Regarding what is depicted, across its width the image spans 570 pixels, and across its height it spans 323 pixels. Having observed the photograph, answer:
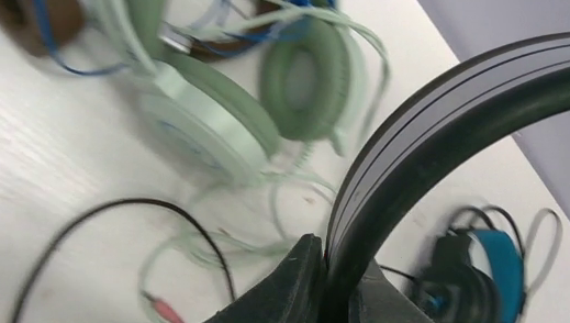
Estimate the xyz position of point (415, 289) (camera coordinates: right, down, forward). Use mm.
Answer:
(146, 142, 507)

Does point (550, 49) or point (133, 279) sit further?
point (133, 279)

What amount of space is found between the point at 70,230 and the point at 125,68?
125 millimetres

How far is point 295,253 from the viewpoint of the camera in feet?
0.410

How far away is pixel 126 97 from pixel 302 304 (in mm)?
326

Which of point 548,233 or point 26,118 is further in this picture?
point 548,233

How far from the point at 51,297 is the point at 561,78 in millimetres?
357

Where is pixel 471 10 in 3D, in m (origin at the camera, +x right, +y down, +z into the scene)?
(0.219, -0.177, 0.541)

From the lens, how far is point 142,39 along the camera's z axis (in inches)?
12.52

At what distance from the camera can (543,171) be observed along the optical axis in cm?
69.6

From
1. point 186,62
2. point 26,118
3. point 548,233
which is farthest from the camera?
point 548,233

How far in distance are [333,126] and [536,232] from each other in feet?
1.600

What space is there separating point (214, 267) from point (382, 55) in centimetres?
27.6

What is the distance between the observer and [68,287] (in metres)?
0.355

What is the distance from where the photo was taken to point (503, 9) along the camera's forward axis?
513mm

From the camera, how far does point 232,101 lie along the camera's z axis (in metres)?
0.320

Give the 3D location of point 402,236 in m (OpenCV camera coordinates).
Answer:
(0.136, 0.087, 0.532)

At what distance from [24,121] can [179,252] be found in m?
0.142

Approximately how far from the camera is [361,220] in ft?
0.317

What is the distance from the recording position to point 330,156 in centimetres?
48.2

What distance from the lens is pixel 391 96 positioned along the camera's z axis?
20.91 inches

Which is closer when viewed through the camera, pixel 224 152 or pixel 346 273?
pixel 346 273

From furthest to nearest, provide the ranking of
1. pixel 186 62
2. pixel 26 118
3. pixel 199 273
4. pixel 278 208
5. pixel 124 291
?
1. pixel 278 208
2. pixel 199 273
3. pixel 124 291
4. pixel 26 118
5. pixel 186 62
